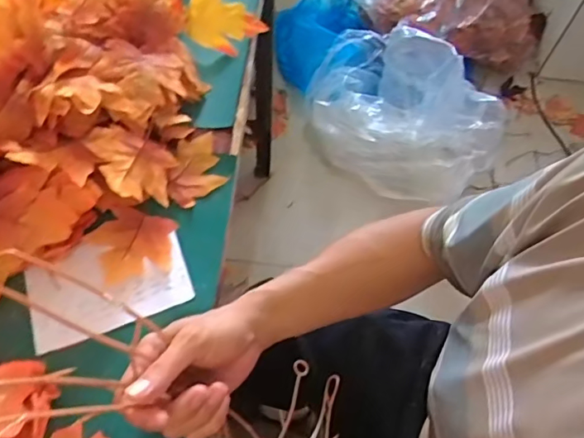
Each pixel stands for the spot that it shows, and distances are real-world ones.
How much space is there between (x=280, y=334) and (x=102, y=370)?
16.1cm

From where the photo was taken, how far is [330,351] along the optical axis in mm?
658

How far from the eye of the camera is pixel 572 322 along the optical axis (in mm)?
262

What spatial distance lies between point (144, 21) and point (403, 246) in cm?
34.6

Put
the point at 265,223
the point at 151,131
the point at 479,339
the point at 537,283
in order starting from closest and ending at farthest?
1. the point at 537,283
2. the point at 479,339
3. the point at 151,131
4. the point at 265,223

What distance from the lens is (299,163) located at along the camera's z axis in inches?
52.37

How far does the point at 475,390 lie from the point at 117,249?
0.34 meters

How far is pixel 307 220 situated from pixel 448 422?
1.00 m

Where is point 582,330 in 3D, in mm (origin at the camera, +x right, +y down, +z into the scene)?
(145, 55, 254)

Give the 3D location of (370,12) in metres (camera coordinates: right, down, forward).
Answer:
(0.228, -0.601, 1.488)

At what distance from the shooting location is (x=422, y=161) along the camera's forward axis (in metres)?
1.32

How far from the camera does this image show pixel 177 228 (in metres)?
0.50

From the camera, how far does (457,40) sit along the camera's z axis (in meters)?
1.42

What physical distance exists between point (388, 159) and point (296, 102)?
0.33 metres

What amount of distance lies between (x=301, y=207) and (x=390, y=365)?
2.331ft

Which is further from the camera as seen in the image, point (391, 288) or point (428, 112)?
point (428, 112)

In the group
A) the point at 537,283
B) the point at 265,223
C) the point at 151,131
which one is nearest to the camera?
the point at 537,283

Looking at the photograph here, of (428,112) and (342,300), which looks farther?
(428,112)

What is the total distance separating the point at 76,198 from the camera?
43.7cm

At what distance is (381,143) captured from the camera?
1.32m

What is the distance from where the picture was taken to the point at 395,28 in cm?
130.9

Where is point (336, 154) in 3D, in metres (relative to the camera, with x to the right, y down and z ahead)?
(0.117, -0.169, 1.349)
